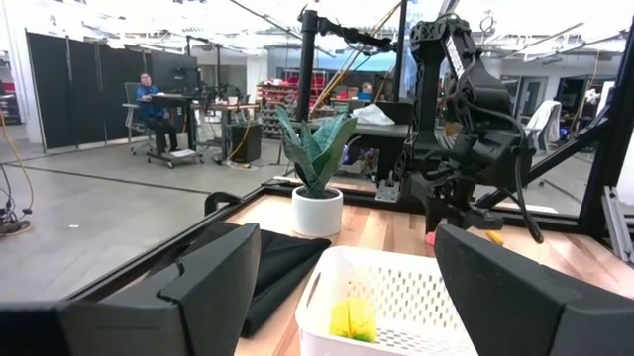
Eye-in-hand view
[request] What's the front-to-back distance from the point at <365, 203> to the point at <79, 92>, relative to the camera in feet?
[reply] 11.4 feet.
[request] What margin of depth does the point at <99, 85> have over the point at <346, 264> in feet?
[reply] 13.5 feet.
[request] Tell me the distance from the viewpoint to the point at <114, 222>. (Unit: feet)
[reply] 8.8 feet.
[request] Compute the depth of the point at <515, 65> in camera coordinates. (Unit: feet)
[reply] 15.5 feet.
